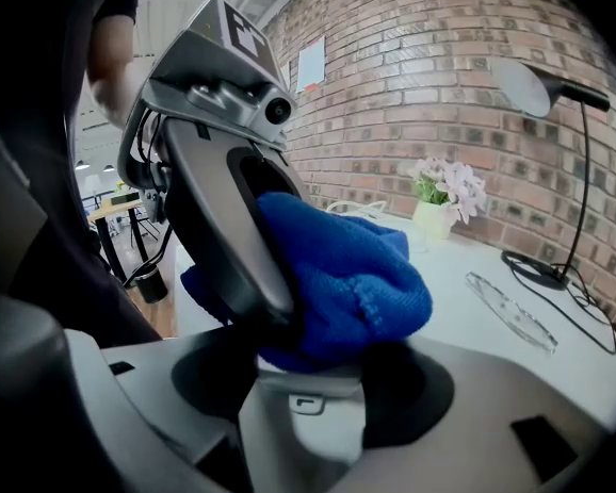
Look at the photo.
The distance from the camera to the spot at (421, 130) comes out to 36 centimetres.
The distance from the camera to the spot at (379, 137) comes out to 47 centimetres.
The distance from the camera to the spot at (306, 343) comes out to 6 centimetres.
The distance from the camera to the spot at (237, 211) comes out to 7 centimetres.
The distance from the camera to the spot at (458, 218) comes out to 26 centimetres.
